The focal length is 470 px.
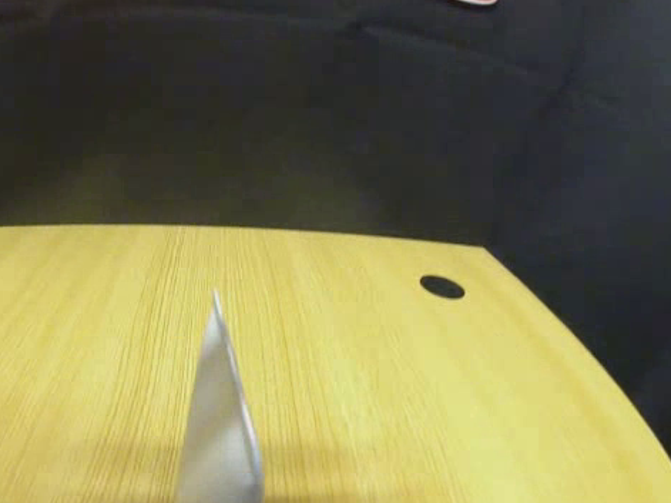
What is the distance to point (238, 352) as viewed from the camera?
0.339 metres

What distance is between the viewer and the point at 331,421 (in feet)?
0.948

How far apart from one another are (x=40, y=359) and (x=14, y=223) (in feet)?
0.975

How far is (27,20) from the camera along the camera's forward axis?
13.71 inches

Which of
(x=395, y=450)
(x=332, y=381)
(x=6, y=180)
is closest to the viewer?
(x=395, y=450)

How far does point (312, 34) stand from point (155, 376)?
0.408 m

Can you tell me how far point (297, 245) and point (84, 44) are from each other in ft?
1.147

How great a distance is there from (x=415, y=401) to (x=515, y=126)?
1.373 ft

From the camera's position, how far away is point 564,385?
0.382 meters

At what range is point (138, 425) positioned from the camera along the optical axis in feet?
0.820

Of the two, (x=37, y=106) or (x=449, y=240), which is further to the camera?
(x=449, y=240)

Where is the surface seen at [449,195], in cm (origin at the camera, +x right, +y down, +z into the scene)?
(15.2, -8.5, 58.7)

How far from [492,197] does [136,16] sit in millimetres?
484

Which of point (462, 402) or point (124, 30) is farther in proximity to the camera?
point (124, 30)

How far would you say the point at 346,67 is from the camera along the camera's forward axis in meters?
0.469

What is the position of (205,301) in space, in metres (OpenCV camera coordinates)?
(-0.116, 0.051, 0.399)

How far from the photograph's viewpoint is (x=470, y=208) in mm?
603

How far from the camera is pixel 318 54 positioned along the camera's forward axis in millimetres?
455

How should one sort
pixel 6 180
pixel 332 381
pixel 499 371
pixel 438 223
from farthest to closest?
pixel 438 223 → pixel 6 180 → pixel 499 371 → pixel 332 381

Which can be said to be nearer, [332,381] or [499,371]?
[332,381]

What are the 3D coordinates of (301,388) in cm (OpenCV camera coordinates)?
(-2.2, 10.9, 31.3)

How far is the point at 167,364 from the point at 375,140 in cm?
36.6

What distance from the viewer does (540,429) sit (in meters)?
0.318
